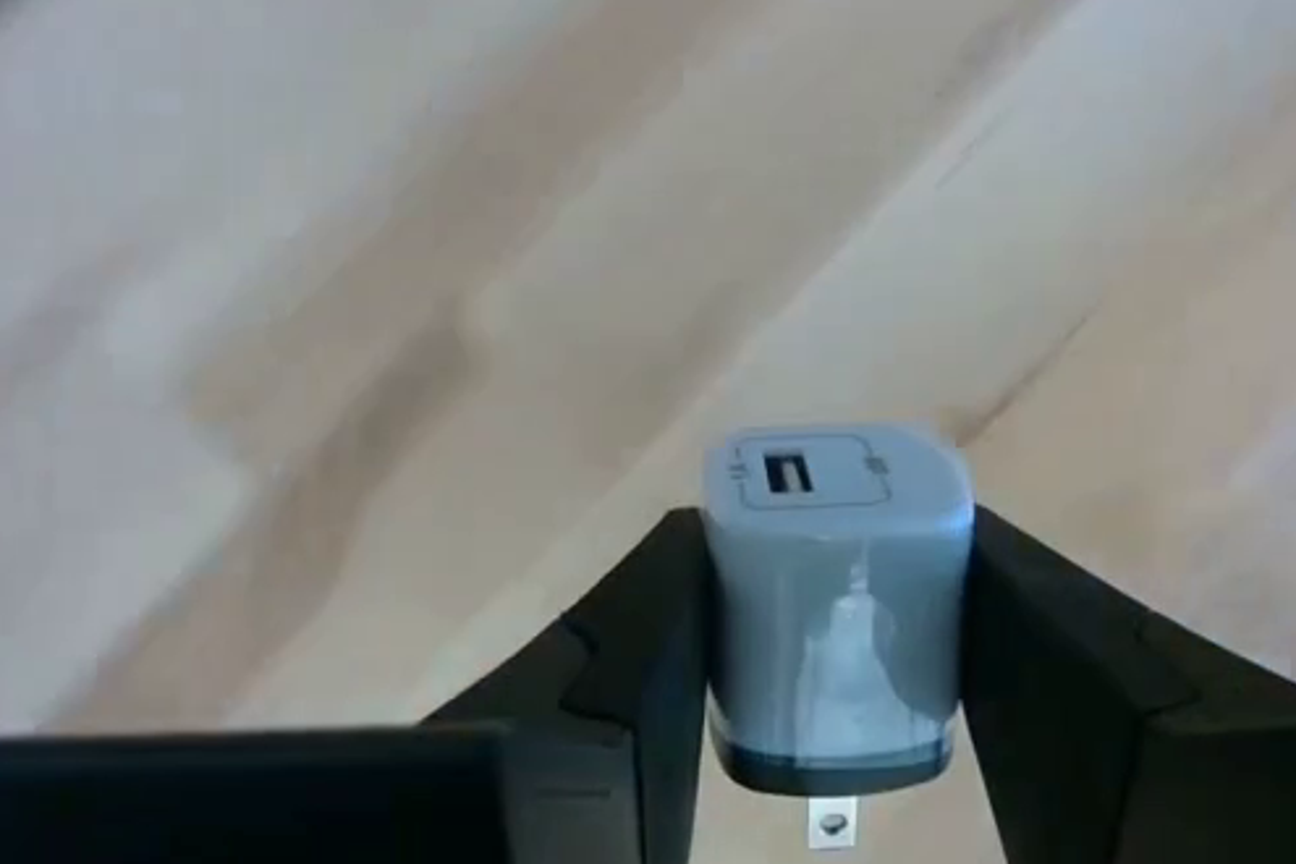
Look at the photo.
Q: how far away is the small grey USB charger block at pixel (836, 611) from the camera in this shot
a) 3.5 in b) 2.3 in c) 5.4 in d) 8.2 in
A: a)
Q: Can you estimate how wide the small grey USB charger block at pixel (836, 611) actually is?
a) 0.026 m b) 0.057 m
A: a)
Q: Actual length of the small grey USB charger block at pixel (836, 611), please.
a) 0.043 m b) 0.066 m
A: a)
